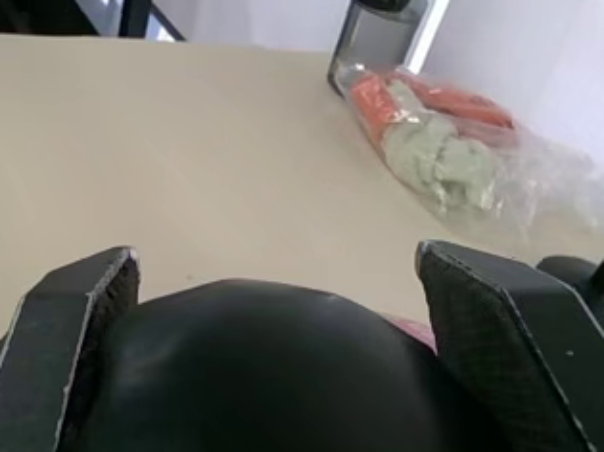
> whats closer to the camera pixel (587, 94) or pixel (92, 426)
pixel (92, 426)
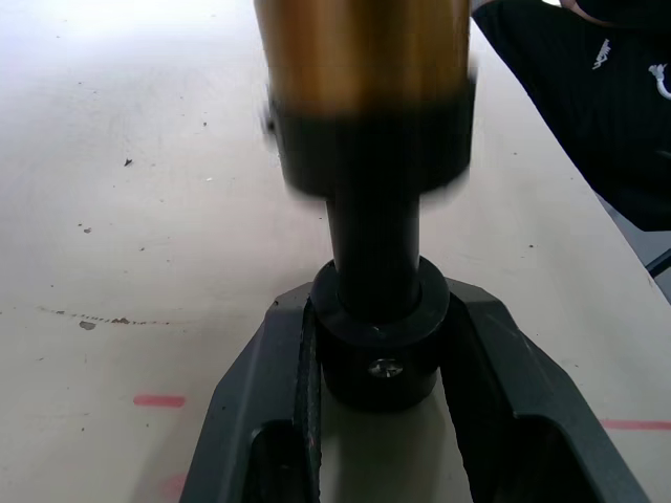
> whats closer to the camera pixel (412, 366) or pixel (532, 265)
pixel (412, 366)
